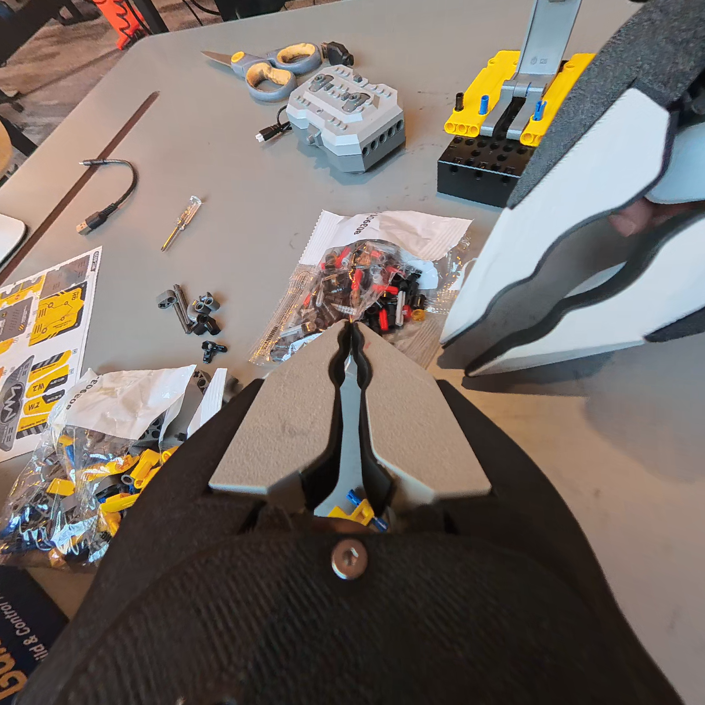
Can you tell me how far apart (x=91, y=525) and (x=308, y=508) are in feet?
0.546

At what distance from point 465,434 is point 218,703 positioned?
0.214ft

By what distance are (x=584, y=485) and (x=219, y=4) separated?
88.4 centimetres

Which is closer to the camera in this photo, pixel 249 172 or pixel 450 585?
pixel 450 585

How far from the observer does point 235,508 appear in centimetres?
6.1

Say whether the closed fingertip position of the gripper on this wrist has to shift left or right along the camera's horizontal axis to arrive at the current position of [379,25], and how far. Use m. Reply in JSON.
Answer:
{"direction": "right", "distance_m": 0.029}

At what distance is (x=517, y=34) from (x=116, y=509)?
18.35 inches

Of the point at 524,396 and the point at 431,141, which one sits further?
the point at 431,141

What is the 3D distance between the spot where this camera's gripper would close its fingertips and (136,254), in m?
0.245

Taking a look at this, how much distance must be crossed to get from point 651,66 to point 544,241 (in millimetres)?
48

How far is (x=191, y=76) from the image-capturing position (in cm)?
39.2

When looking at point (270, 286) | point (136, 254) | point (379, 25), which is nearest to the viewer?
point (270, 286)

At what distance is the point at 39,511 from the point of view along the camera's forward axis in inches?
6.63

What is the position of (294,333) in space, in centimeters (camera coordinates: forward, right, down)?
(19.1, -3.8, -1.2)

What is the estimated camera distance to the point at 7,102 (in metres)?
2.619

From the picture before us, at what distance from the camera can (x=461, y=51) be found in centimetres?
26.9

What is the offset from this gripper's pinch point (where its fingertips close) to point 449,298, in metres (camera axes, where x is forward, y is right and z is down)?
(0.026, 0.059, -0.018)

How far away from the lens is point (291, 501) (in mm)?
68

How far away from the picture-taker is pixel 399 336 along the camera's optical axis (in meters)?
0.178

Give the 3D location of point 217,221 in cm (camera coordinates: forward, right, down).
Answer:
(26.2, -12.0, -11.6)

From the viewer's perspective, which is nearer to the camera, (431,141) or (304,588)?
(304,588)

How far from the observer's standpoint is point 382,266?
167 millimetres

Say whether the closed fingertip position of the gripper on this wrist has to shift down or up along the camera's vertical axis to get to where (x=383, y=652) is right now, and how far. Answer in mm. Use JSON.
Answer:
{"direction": "down", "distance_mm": 56}

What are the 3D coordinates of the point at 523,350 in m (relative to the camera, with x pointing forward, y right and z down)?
(0.122, 0.071, -0.001)

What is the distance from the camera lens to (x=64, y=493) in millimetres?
171

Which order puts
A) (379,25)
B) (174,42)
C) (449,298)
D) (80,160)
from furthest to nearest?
1. (174,42)
2. (80,160)
3. (379,25)
4. (449,298)

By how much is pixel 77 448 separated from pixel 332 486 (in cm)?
18.4
